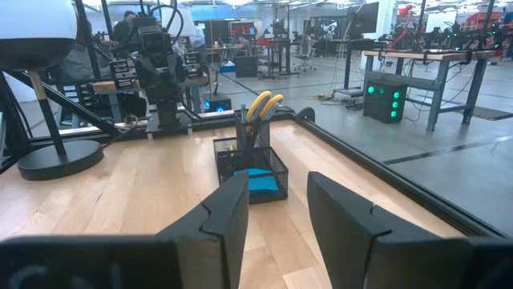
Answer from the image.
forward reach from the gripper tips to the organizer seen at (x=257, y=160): 35.5 centimeters
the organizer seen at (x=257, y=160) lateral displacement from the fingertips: Left by 0.7 centimeters
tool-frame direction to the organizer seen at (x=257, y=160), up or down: Down
